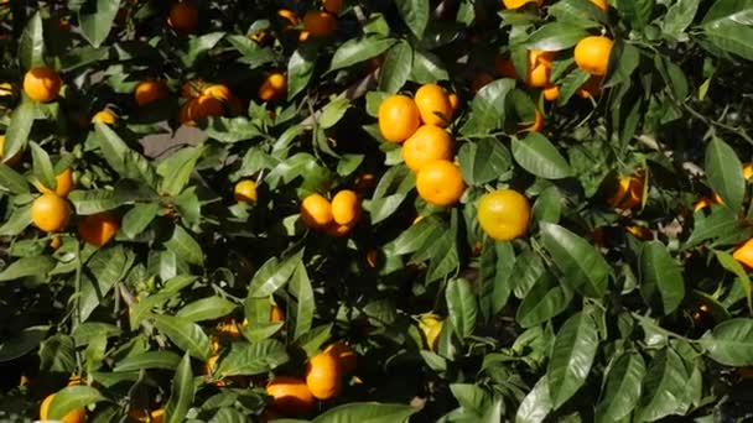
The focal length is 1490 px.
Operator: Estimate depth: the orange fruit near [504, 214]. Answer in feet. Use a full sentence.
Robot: The picture puts the orange fruit near [504, 214] at a depth of 4.9 ft.
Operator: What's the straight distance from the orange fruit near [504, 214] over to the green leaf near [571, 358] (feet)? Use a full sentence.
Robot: From the orange fruit near [504, 214] to the green leaf near [571, 358] it is 0.5 ft.
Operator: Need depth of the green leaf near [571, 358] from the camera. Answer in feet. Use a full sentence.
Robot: The camera is separated from the green leaf near [571, 358] by 4.8 ft.
